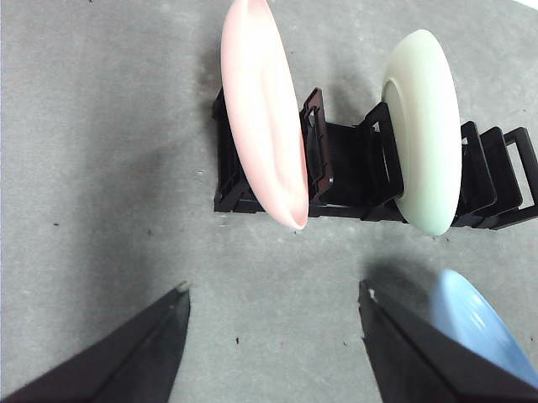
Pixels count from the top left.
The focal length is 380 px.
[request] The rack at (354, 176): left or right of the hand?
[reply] right
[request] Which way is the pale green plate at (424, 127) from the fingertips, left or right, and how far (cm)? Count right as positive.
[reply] +11.7
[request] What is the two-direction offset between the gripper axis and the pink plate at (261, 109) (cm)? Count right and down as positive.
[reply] -1.0, -4.1
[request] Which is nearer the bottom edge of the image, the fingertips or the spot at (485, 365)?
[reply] the spot at (485, 365)
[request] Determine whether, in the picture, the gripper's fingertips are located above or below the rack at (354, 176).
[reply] below
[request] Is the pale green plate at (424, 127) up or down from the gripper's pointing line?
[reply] up
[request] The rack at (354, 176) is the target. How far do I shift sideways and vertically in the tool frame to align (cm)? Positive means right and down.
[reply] +9.0, +5.6
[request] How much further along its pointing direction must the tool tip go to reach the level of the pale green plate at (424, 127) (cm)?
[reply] 19.9
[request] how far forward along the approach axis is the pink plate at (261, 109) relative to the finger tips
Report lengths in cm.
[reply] 14.3
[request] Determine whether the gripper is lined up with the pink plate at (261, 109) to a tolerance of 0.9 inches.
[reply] no
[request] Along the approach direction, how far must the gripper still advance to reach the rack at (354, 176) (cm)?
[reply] 31.9
